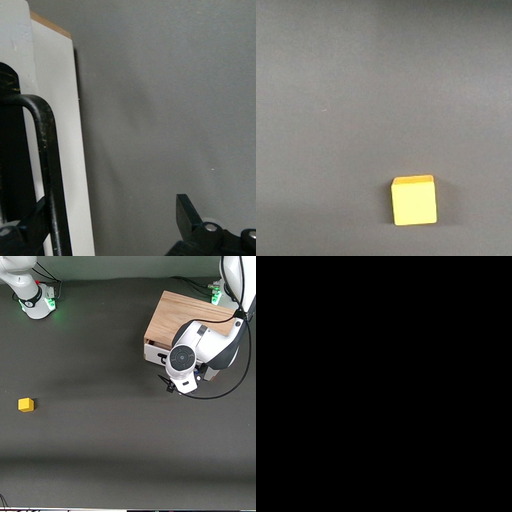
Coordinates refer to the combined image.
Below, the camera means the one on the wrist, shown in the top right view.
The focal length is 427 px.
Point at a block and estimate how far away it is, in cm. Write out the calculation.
Position in the image: (413, 201)
Opposite edges: (392, 201), (436, 199)
Size in the image = sqrt((436 - 392)^2 + (201 - 199)^2) = 44 px
True size ≈ 5.2 cm
Depth = focal length * true size / size in the image = 427 * 5.2 / 44 = 50.5 cm
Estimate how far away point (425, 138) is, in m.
0.54
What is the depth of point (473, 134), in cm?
53.3
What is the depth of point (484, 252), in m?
0.56
